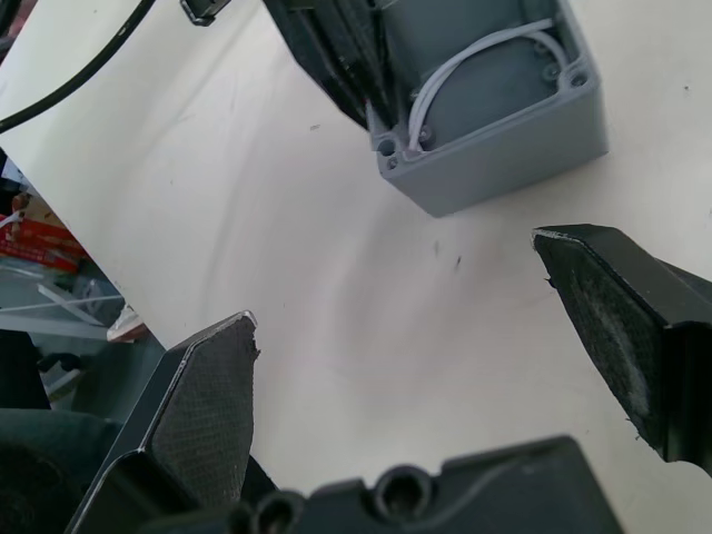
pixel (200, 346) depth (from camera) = 8.2 centimetres
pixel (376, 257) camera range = 18.5 centimetres
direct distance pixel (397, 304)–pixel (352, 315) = 2.0 centimetres
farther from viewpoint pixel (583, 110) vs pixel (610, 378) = pixel (583, 110)
